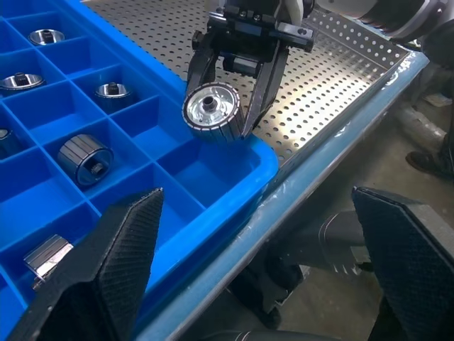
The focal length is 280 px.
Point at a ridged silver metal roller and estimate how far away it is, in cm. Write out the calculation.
Location: (84, 158)
Edge pixels: (67, 141), (103, 176)
Apparent span = sqrt((103 - 67)^2 + (176 - 141)^2) = 50 px
True span: about 3.6 cm
Depth = focal length * true span / apparent span = 280 * 3.6 / 50 = 20.2 cm
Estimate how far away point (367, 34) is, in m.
0.495
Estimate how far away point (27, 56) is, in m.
0.249
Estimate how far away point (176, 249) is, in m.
0.152
